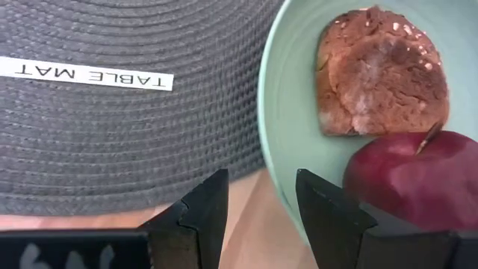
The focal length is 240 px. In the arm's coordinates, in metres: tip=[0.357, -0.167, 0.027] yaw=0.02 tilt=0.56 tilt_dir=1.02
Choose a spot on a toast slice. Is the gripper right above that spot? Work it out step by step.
Toast slice: pixel (377, 71)
Where the gripper would land: (242, 176)
Gap right in the image ≈ 0.068 m
Gap up in the image ≈ 0.058 m
Image right, in the arm's axes = (cos(yaw), sin(yaw)) = (cos(0.02), sin(0.02)) = (1.000, 0.020)
Image up, in the arm's axes = (-sin(yaw), cos(yaw)) = (-0.020, 1.000)
Move = gap right · image right + gap up · image up = 0.068 · (1.000, 0.020) + 0.058 · (-0.020, 1.000) = (0.067, 0.059) m
Target = tip + move = (0.357, -0.167) + (0.067, 0.059) = (0.424, -0.108) m
Length of the move = √(0.067² + 0.059²) = 0.089 m
Lined up (within 0.02 m)? 0.089 ≥ 0.02, so no
